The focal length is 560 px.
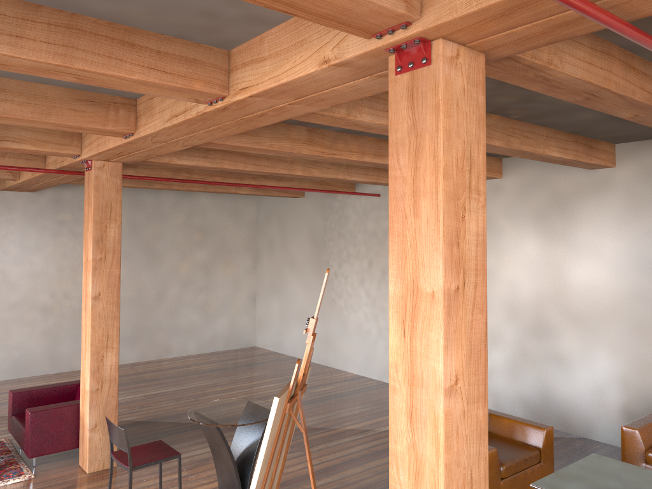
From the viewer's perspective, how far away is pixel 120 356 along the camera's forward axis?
1036cm

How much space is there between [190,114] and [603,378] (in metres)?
5.50

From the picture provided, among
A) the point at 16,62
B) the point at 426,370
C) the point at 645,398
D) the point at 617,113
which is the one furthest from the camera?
the point at 645,398

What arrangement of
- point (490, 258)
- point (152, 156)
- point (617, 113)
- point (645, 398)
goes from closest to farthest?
point (617, 113)
point (152, 156)
point (645, 398)
point (490, 258)

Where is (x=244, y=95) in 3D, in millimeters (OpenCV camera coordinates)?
(-456, -683, 3144)

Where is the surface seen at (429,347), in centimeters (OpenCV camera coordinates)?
(40, 51, 221)

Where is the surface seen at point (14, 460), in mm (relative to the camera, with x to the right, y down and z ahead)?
(-3198, 2484, 5800)

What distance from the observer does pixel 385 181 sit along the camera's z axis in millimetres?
8203

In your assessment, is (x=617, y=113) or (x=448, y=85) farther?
(x=617, y=113)

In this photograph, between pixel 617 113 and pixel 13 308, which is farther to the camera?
pixel 13 308

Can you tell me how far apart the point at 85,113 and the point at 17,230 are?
624 centimetres

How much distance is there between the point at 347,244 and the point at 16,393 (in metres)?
5.50

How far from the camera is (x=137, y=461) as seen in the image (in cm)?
400

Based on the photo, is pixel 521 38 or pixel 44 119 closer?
pixel 521 38

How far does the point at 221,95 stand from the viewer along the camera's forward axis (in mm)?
3260

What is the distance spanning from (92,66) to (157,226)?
27.5 feet

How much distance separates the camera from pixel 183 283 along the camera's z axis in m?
11.2

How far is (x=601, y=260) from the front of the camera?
6486 millimetres

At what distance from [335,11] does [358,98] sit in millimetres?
1111

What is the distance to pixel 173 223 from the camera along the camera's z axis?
1108 cm

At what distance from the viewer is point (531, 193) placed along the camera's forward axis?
7196 millimetres

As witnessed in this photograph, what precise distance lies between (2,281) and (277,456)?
26.3ft

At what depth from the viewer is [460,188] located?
225 centimetres
